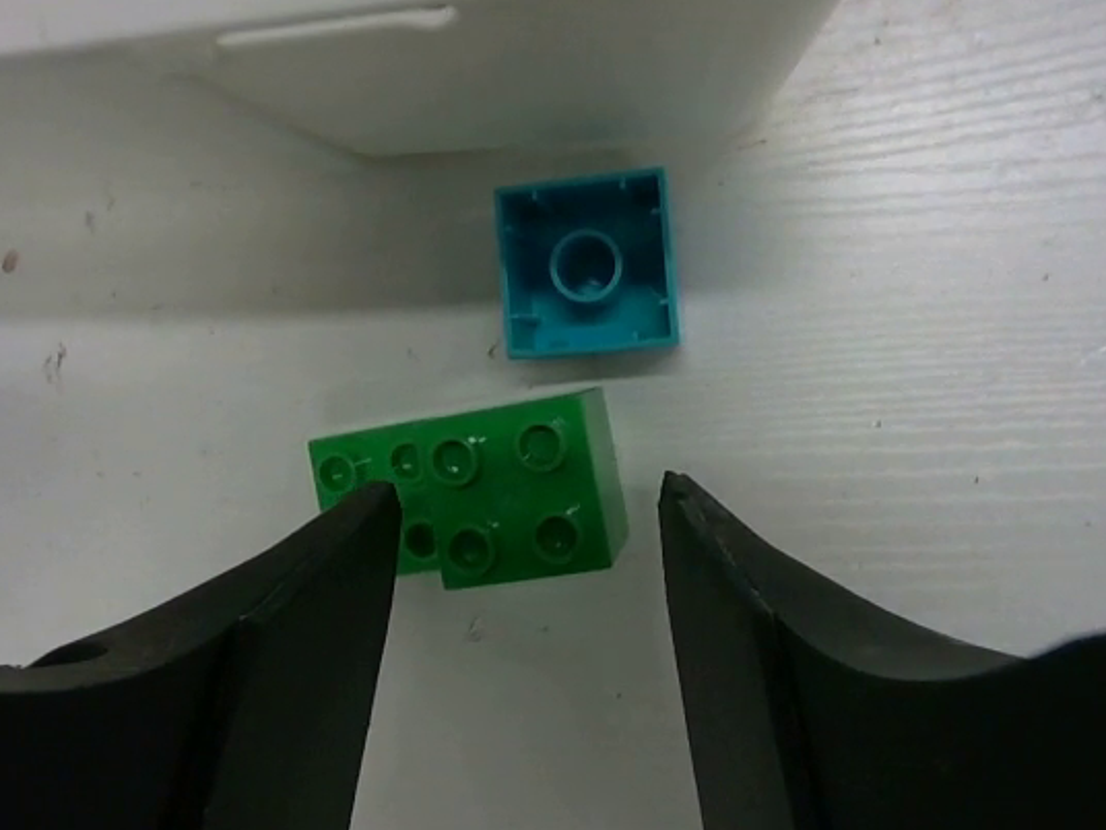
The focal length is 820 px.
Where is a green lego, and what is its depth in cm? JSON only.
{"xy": [508, 492], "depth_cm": 14.4}
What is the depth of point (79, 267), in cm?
19.3
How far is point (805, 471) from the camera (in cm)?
16.2
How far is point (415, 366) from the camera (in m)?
0.177
